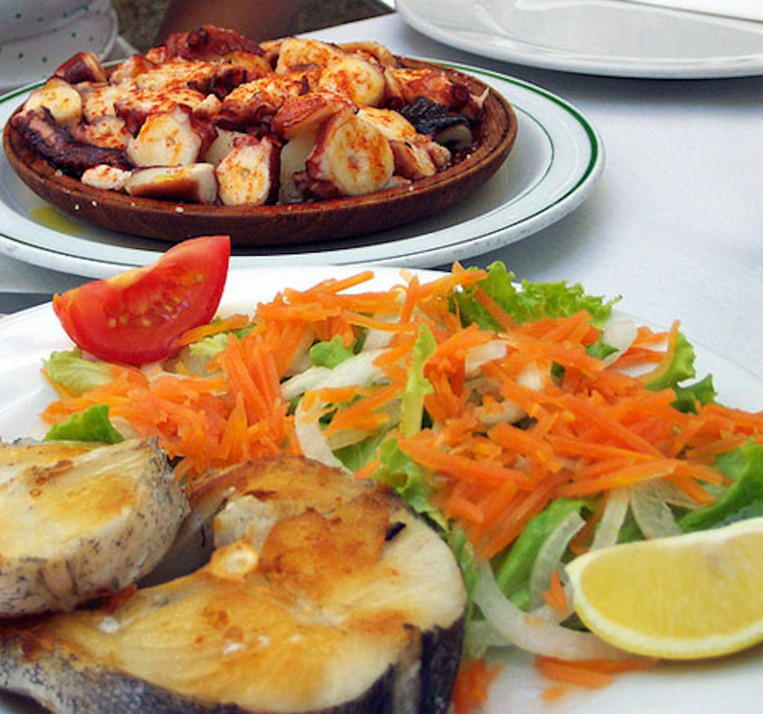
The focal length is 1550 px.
How long is it, the tomato wedge at (147,303)? Roughly is fine. Reply in plain English. Answer: It comes to about 60 mm.
What's the minimum gripper opening that fits around the tomato wedge at (147,303)? Roughly is fine. Reply in plain English. Answer: Something like 32 mm.
Could you figure out which of the dark red octopus skin at (64,144) and the sliced white onion at (535,627) is farther away? Reply in plain English. Answer: That's the dark red octopus skin.
What's the actual width across the sliced white onion at (535,627)? Roughly is fine. Reply in plain English. Answer: The sliced white onion at (535,627): about 10 mm.
